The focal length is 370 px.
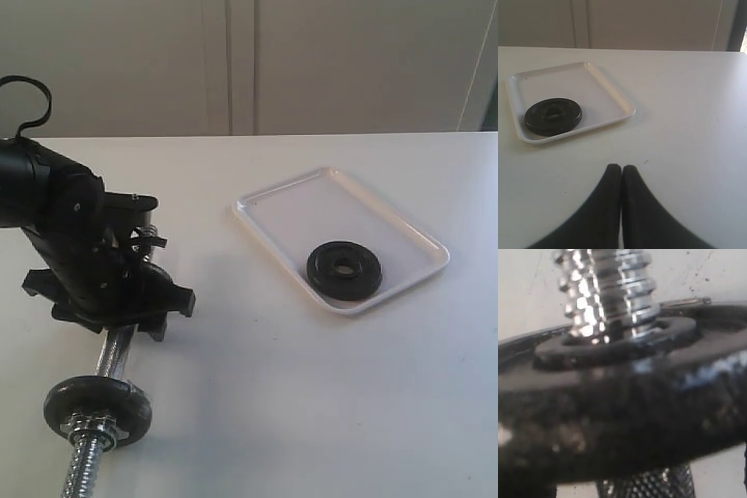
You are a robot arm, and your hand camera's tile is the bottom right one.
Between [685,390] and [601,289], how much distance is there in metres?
0.043

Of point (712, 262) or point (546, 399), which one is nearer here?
point (546, 399)

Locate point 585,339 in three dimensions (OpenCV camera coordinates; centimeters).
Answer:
(-0.9, -0.8, 8.7)

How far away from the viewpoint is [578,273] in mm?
86

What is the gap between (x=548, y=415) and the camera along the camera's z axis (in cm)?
5.0

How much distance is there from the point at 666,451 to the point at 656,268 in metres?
0.091

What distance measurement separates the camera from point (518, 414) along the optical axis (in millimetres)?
51

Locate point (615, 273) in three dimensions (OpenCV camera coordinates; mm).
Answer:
(-2, -23, 84)

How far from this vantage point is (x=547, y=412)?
50 millimetres

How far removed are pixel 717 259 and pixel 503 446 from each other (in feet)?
0.330

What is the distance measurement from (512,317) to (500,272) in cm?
1.6

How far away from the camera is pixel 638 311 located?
0.086 metres

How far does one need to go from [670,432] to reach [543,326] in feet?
0.306

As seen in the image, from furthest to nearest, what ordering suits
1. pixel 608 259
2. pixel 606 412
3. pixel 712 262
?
pixel 712 262
pixel 608 259
pixel 606 412

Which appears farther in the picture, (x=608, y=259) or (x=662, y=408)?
(x=608, y=259)

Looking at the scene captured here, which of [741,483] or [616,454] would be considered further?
[741,483]

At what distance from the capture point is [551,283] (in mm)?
130

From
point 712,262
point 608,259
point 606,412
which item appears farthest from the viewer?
point 712,262

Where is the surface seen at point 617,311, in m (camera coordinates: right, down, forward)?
(-0.001, -0.014, 0.085)

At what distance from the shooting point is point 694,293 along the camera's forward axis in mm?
127

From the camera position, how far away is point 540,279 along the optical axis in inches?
5.11

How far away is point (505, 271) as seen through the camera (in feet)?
0.429
